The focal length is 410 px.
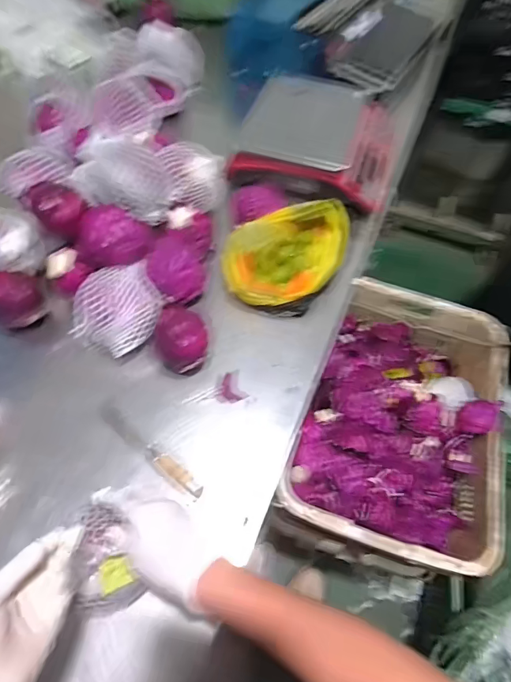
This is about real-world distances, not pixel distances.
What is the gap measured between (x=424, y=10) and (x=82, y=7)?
109.3cm

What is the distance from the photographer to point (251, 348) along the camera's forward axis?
0.686m

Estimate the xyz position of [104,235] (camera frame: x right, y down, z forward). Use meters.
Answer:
(-0.216, -0.152, 0.591)

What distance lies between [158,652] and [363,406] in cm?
54.7

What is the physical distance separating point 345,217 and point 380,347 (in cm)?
42.7

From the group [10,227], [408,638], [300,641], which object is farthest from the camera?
[408,638]

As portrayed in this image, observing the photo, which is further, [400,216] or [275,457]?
[400,216]

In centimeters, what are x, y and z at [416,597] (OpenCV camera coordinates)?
(44.9, 71.6, 115.2)

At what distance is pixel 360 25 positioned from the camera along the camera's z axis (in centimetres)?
102.2

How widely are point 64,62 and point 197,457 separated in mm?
1064

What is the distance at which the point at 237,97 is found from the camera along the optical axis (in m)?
1.118

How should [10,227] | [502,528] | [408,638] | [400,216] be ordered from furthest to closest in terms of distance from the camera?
[400,216] → [408,638] → [502,528] → [10,227]

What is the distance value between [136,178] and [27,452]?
442 millimetres

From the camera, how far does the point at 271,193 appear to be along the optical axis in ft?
2.532

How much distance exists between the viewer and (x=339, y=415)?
837 mm

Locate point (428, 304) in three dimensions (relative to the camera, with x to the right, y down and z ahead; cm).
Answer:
(43.4, -9.2, 103.1)

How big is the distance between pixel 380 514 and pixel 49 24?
1387 millimetres

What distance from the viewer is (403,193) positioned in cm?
170.5

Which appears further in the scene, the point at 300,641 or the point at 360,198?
the point at 360,198

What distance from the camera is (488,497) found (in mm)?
812

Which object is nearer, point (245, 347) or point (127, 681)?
point (127, 681)

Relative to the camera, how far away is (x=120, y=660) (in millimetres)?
473

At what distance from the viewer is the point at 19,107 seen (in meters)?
1.018
